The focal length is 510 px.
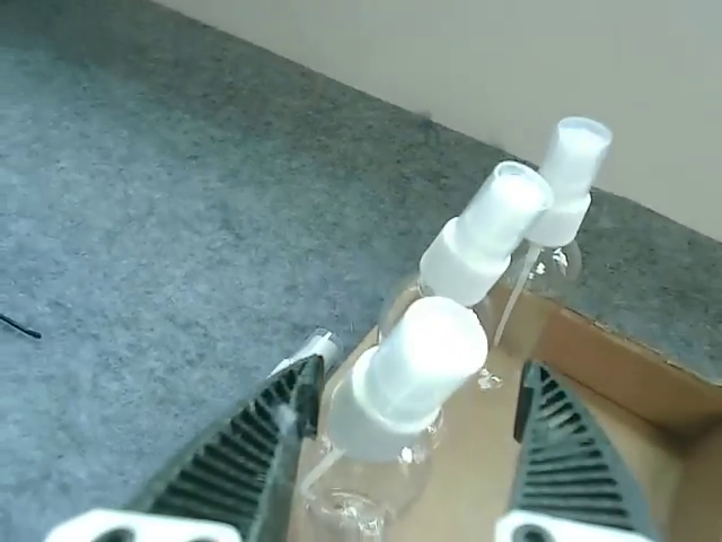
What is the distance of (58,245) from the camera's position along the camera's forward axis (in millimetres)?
292

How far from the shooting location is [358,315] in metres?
0.279

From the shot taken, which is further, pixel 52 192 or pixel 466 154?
pixel 466 154

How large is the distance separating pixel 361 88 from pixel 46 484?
356 mm

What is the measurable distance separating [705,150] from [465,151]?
0.512 ft

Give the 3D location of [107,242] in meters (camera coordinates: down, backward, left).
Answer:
(-0.017, -0.297, 0.155)

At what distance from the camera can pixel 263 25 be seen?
45.5cm

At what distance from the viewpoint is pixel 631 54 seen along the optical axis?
311mm

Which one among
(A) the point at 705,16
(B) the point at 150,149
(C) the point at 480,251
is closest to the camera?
(C) the point at 480,251

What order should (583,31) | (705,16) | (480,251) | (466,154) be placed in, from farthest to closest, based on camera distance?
(466,154), (583,31), (705,16), (480,251)

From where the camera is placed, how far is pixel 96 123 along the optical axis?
371 millimetres

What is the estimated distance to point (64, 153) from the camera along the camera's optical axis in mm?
346

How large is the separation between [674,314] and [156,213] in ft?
1.042

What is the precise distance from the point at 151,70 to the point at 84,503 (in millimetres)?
347

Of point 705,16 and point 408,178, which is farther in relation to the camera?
point 408,178

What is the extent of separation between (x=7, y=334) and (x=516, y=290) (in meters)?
0.244

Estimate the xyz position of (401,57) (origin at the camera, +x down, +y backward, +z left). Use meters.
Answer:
(-0.168, -0.399, -0.021)

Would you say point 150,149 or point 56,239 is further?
point 150,149

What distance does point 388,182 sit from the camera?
35.8 cm

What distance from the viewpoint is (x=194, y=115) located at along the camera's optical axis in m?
0.388

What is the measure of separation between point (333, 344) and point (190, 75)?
297 millimetres

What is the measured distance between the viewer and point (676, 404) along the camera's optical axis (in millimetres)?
232

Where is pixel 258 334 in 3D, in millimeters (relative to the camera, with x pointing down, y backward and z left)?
(33, -265, 60)
